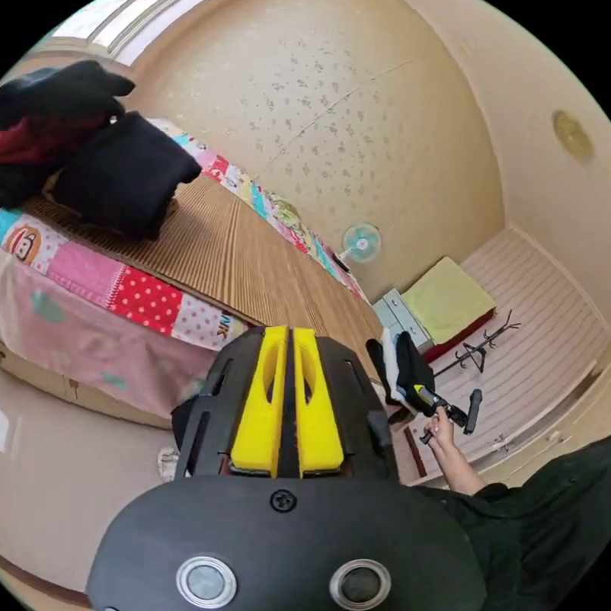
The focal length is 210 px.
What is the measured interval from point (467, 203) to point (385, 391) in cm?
266.1

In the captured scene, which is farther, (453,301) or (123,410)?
(453,301)

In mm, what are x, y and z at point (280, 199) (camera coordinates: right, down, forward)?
(-196, -887, 1688)

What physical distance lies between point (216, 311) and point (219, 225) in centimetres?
38.8

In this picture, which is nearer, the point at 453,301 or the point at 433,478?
the point at 433,478

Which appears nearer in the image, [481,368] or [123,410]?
[123,410]

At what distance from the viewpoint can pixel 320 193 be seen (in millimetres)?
1869

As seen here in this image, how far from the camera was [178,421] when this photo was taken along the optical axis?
0.414 metres

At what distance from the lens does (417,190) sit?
1.964m

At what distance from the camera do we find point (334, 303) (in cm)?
110.2

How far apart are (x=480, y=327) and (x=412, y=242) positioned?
1.364m

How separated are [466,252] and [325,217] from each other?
228.3cm

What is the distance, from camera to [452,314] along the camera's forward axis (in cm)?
228.0

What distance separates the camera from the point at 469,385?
206.3 cm

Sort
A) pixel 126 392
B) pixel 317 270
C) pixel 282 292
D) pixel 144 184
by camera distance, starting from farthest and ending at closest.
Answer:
pixel 317 270
pixel 282 292
pixel 126 392
pixel 144 184

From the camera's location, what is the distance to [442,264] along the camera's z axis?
2612 millimetres

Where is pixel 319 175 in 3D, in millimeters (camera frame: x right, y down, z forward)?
(135, -1166, 1750)

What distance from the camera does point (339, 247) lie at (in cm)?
229.0

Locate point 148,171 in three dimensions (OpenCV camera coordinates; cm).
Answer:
(-28.4, -26.1, 29.3)

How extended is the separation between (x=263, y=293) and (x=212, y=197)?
51.8 centimetres

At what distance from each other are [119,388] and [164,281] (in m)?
0.308

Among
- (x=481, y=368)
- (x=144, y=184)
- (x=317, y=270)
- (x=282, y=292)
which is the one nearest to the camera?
(x=144, y=184)

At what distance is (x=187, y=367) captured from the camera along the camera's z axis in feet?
1.321
